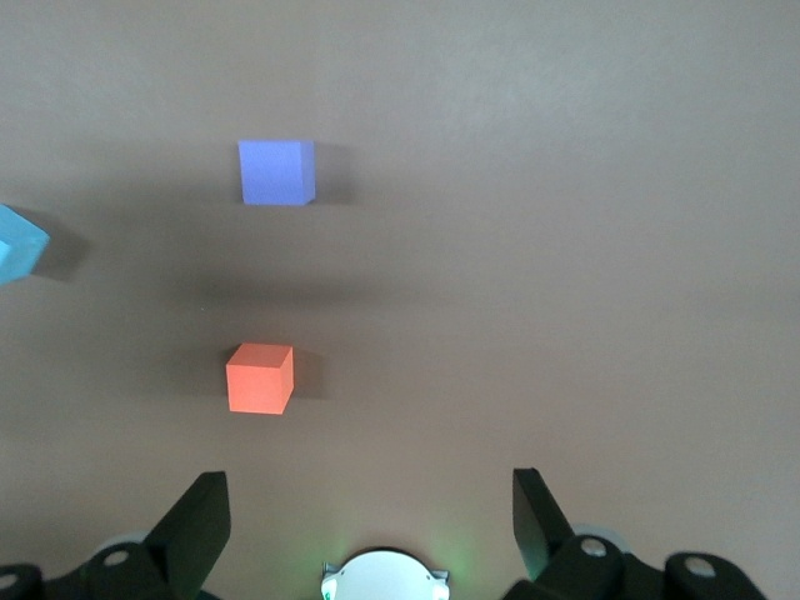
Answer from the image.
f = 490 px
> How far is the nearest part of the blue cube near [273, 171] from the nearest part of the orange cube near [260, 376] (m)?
0.18
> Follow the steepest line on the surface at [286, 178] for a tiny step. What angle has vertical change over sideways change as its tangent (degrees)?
1
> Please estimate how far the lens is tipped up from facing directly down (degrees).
20
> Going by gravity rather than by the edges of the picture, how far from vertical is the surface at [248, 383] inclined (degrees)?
88
